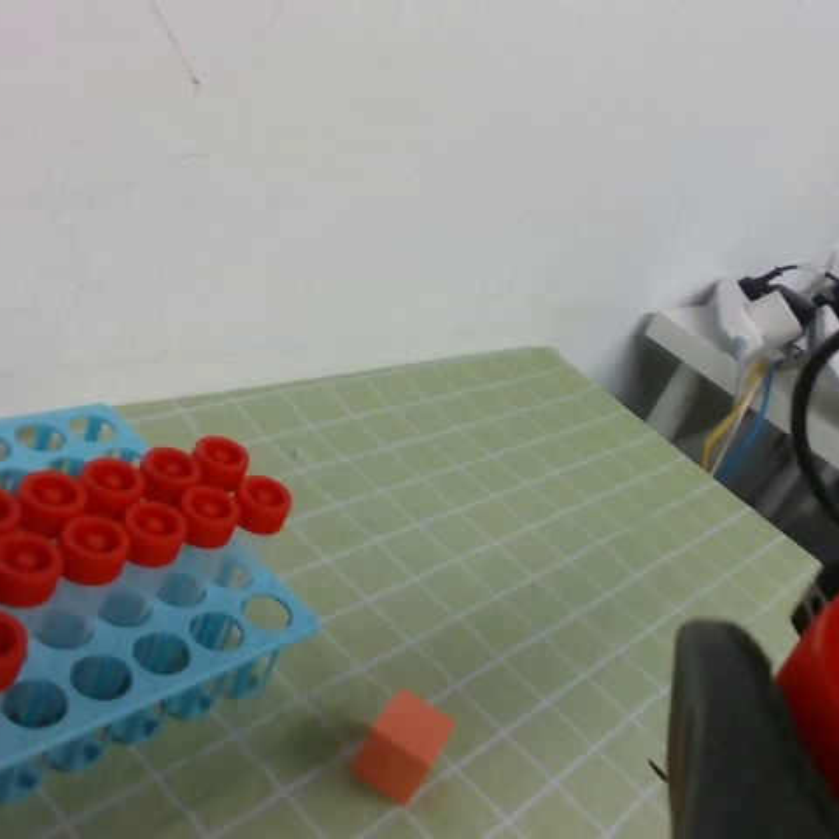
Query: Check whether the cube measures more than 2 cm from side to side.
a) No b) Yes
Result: b)
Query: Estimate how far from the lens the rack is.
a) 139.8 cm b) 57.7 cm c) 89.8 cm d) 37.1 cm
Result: b)
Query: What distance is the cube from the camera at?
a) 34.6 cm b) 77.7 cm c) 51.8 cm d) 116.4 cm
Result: c)
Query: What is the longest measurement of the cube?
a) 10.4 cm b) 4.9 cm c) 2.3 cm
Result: b)
